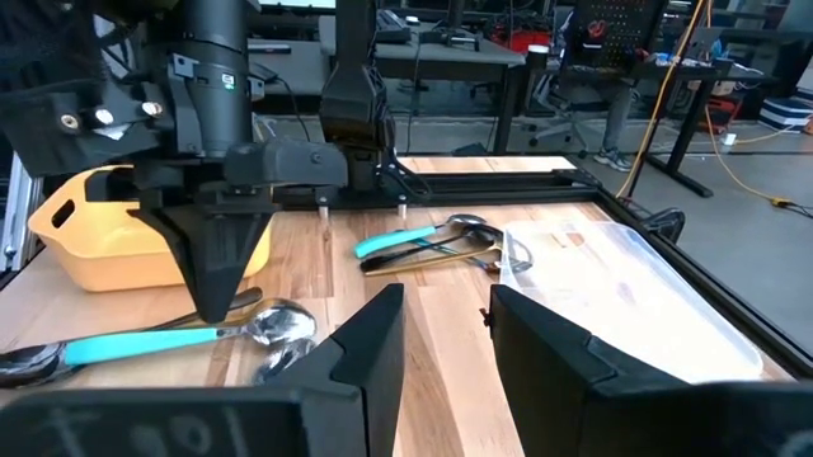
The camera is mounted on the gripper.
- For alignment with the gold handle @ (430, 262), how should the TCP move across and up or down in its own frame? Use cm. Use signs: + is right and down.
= (0.7, 14.9)
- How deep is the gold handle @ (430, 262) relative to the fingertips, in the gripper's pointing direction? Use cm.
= 33.8
